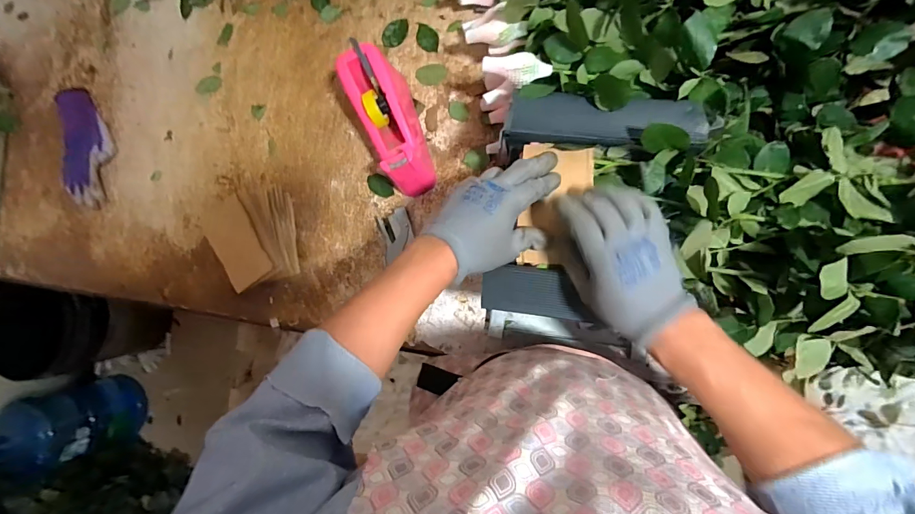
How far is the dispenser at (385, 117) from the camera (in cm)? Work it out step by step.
Endpoints: (352, 38), (423, 193)
Real size ≈ 25.5 cm
Size in the image = √((423 - 352)² + (193 - 38)²) = 170 px
Focal length ≈ 400 px
Depth = focal length · real size / size in the image = 400 · 25.5 / 170 = 60.0 cm
